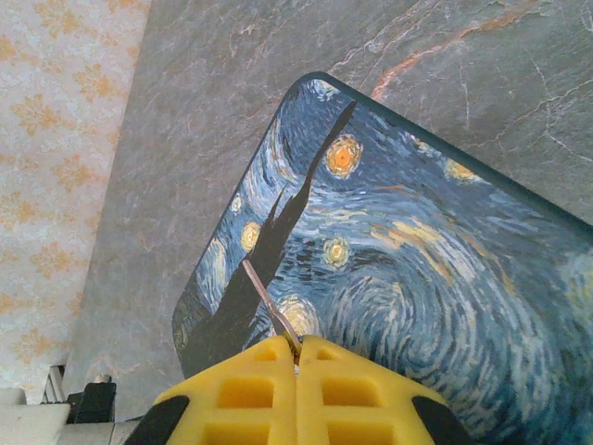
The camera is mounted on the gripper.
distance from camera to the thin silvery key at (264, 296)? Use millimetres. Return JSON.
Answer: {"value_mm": 116}
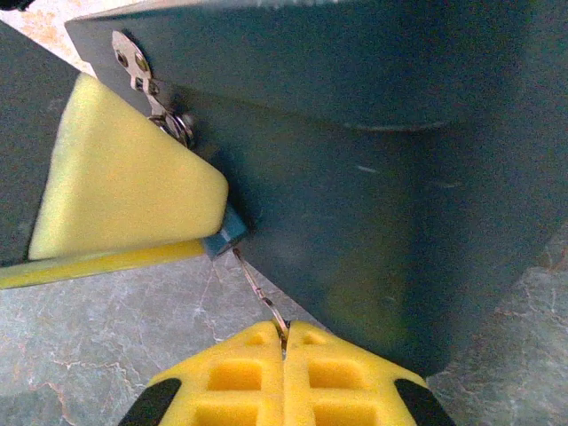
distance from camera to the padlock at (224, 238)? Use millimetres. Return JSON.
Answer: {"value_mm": 89}
